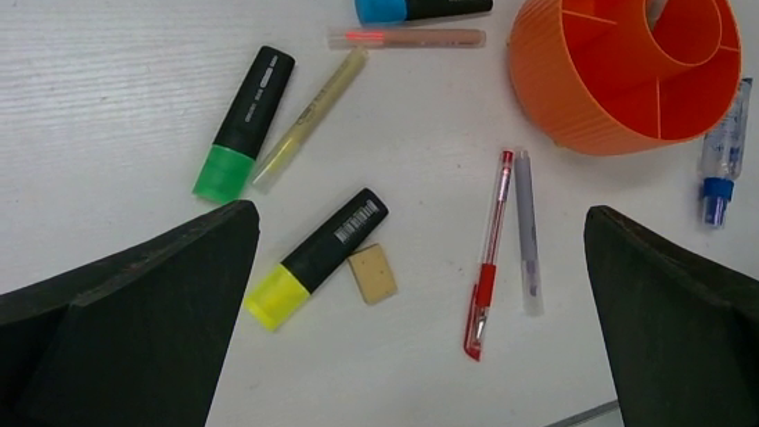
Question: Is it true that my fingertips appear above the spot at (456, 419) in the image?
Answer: Yes.

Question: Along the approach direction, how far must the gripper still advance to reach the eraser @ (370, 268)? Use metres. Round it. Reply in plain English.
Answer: In the pointing direction, the distance still to close between the jaws and the eraser @ (370, 268) is 0.08 metres.

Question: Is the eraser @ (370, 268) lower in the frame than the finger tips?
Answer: Yes.

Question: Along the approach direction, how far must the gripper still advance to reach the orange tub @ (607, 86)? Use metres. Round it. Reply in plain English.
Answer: In the pointing direction, the distance still to close between the jaws and the orange tub @ (607, 86) is 0.19 metres.

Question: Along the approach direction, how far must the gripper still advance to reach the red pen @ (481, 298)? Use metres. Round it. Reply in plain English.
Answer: In the pointing direction, the distance still to close between the jaws and the red pen @ (481, 298) is 0.08 metres.

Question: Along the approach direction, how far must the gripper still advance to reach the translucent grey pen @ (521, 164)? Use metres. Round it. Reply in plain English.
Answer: In the pointing direction, the distance still to close between the jaws and the translucent grey pen @ (521, 164) is 0.17 metres.

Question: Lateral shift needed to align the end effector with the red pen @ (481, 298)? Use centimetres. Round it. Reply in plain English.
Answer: Seen from the wrist camera, the red pen @ (481, 298) is offset from the fingertips by 4 centimetres right.

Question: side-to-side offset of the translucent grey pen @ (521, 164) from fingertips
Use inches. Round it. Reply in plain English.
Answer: Measured left/right from the fingertips, the translucent grey pen @ (521, 164) sits 3 inches right.

